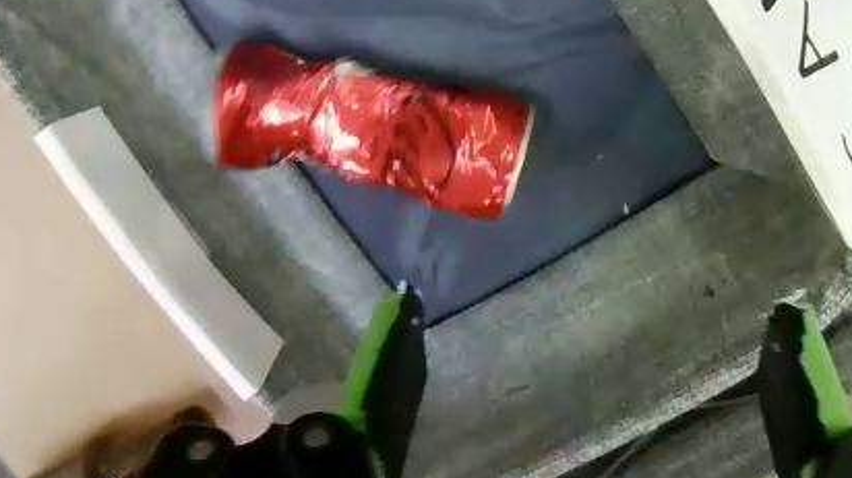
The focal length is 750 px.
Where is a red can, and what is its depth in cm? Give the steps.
Pixel: (375, 129)
Edge pixels: (216, 100), (524, 161)
Span in pixels = √((524 - 216)² + (161 - 100)²) = 314 px
True span ≈ 12.2 cm
Depth = focal length × true span / span in pixels = 750 × 12.2 / 314 = 29.1 cm
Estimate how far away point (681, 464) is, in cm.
31.1
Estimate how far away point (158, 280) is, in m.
0.248
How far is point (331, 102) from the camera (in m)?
0.280
